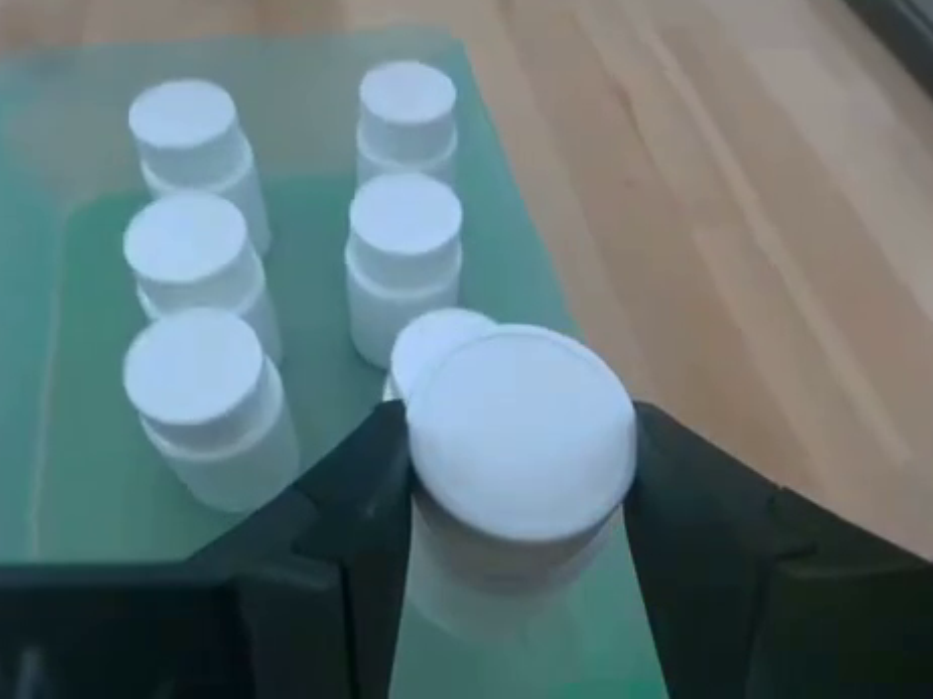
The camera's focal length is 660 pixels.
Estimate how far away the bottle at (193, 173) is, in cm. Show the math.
Physical size ≈ 3.8 cm
Opposite edges: (147, 186), (254, 158)
Size in the image = √((254 − 147)² + (186 − 158)²) = 111 px
Depth = focal length × physical size / size in the image = 660 × 3.8 / 111 = 22.6 cm
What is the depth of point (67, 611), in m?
0.034
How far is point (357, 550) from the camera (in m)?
0.066
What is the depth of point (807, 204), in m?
0.326
